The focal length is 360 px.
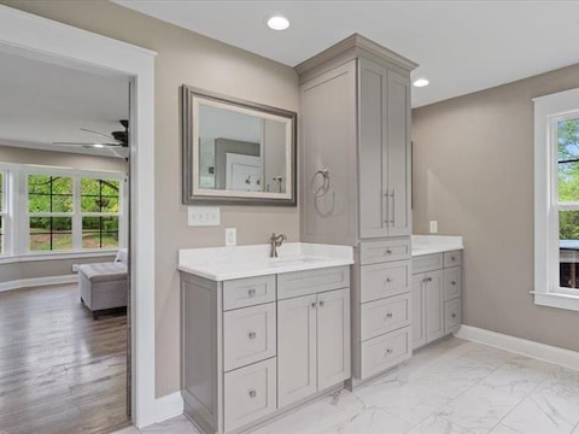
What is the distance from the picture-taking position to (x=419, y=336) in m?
2.98

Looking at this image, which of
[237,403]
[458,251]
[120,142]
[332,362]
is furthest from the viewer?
[120,142]

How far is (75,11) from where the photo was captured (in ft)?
6.42

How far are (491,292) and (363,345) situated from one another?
1.60 metres

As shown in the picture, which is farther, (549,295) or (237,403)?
(549,295)

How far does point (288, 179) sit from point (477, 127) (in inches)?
77.5

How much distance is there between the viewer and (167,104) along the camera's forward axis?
2239 millimetres

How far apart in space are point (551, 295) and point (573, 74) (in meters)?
1.81

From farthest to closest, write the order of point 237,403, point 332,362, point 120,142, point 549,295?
point 120,142, point 549,295, point 332,362, point 237,403

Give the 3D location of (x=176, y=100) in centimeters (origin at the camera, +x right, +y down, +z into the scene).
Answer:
(-70, -73, 228)

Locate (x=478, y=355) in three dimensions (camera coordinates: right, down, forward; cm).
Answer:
(164, 120, 298)

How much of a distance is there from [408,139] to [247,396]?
7.08 feet

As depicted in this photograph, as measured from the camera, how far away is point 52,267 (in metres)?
6.81

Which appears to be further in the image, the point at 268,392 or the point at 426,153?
the point at 426,153

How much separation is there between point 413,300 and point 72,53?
285cm

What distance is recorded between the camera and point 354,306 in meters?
2.45

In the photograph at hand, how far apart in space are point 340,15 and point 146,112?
1.29 metres

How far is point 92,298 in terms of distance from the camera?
172 inches

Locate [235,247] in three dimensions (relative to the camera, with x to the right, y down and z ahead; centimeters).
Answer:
(-36, 21, 249)

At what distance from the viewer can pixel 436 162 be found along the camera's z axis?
363 centimetres

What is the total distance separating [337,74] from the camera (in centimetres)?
253

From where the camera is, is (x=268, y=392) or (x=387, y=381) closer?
(x=268, y=392)

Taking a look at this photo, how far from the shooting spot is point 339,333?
2376 mm
